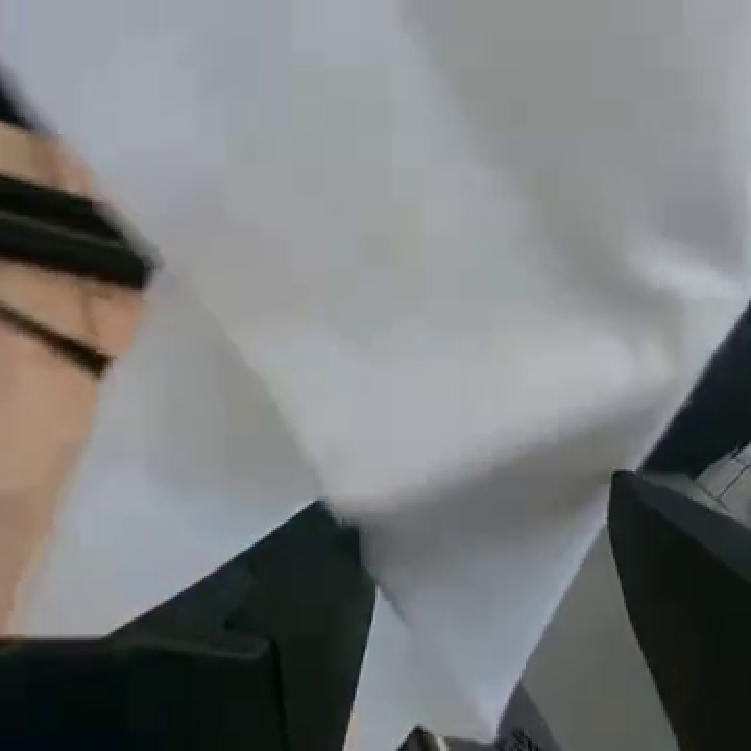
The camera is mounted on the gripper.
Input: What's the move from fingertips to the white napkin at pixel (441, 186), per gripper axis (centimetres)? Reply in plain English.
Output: It's 0.9cm left, 4.7cm up and 0.6cm forward.
